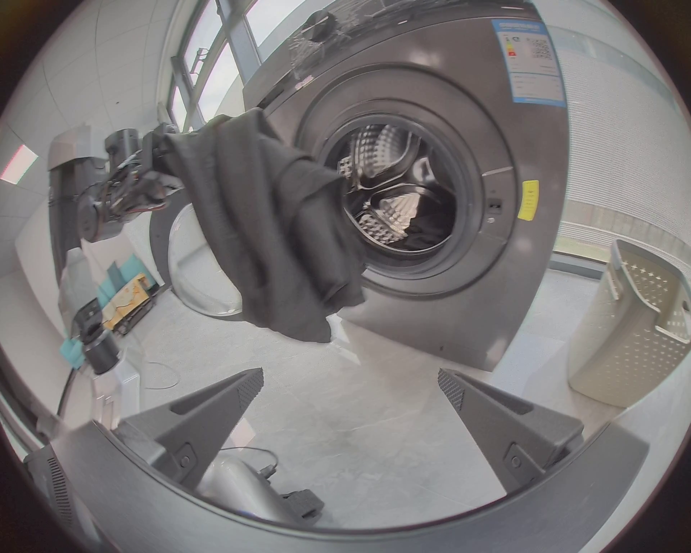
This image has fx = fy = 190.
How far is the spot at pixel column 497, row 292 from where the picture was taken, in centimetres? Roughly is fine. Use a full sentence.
Measured from the camera, the spot at pixel column 497, row 292 is 27 cm away.
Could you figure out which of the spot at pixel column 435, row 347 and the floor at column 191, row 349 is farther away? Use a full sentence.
Of the two, the spot at pixel column 435, row 347 and the floor at column 191, row 349, the farther is the floor at column 191, row 349.
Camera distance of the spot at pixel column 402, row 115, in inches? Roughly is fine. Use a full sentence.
Along the camera's viewing axis, the spot at pixel column 402, row 115 is 8 in out.
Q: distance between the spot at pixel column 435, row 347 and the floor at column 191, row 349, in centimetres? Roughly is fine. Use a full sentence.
The real-world distance between the spot at pixel column 435, row 347 and the floor at column 191, row 349 is approximately 126 cm.
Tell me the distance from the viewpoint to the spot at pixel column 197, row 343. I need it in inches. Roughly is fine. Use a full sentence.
Measured from the camera, the spot at pixel column 197, row 343 is 35 in away.
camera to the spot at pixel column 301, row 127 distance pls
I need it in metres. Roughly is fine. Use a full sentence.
The spot at pixel column 301, row 127 is at a depth of 0.31 m.
